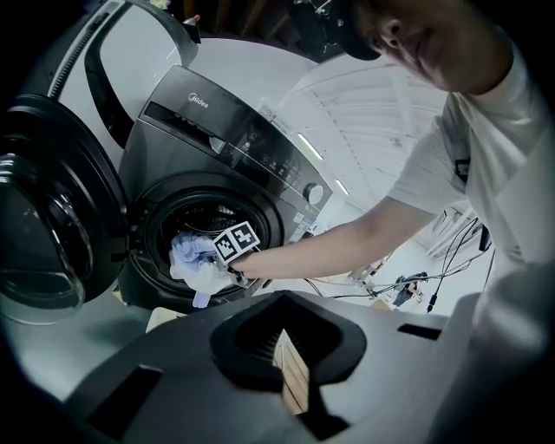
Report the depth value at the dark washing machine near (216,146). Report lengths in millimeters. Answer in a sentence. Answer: The camera is separated from the dark washing machine near (216,146) by 228 mm.
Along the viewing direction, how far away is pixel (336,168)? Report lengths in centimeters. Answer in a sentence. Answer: Pixel (336,168) appears at a camera distance of 408.3 cm.
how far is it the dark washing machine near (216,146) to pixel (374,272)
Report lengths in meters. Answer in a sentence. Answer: The distance of the dark washing machine near (216,146) from pixel (374,272) is about 5.013 m.
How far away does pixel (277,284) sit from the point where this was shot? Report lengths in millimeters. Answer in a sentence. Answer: From the lens, pixel (277,284) is about 1657 mm away.
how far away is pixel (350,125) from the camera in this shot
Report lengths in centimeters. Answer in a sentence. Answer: From where the picture was taken, pixel (350,125) is about 198.4 cm away.
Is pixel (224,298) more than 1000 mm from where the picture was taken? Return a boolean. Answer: False
